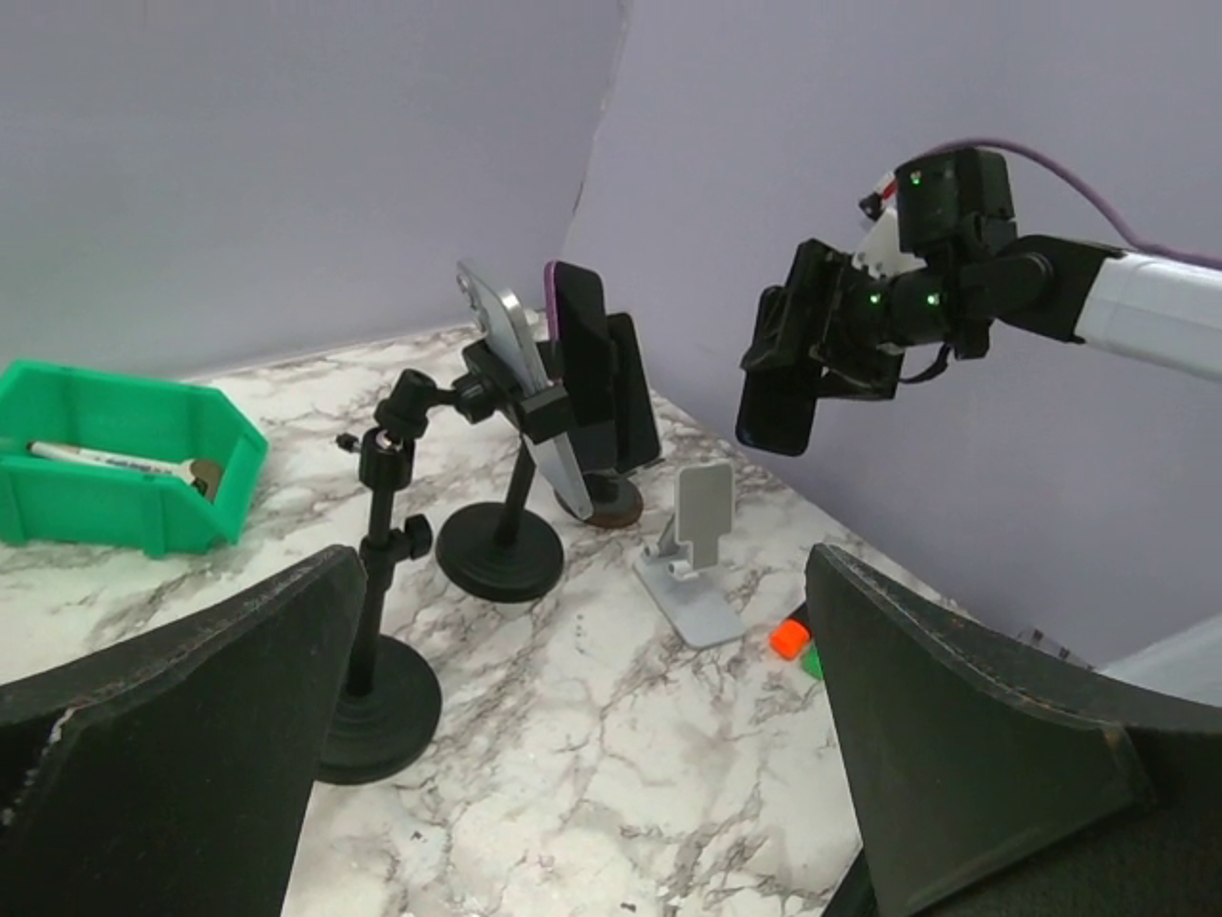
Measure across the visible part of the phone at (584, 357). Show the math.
Real span ~ 14.8 cm
Edge pixels: (567, 263), (605, 468)
Span in pixels = sqrt((605 - 567)**2 + (468 - 263)**2) = 208 px
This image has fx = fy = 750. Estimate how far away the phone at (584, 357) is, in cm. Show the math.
Distance = focal length * real span / span in pixels = 750 * 14.8 / 208 = 53.4 cm
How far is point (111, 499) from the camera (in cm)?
51.5
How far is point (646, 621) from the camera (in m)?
0.65
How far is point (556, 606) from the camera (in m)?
0.63
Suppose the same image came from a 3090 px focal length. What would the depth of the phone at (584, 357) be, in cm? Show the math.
Distance = focal length * real span / span in pixels = 3090 * 14.8 / 208 = 219.9 cm
